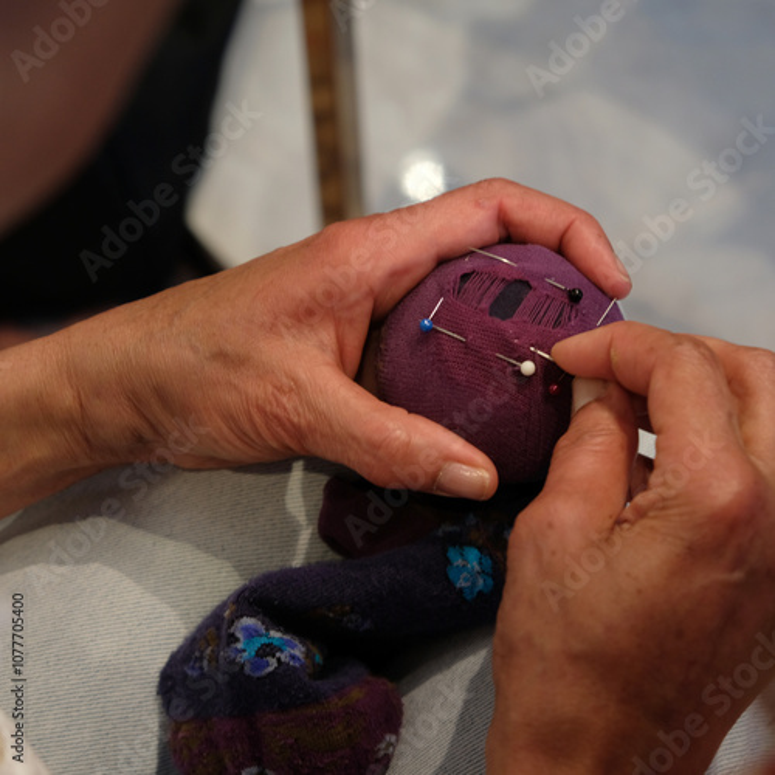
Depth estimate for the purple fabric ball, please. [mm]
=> about 340 millimeters
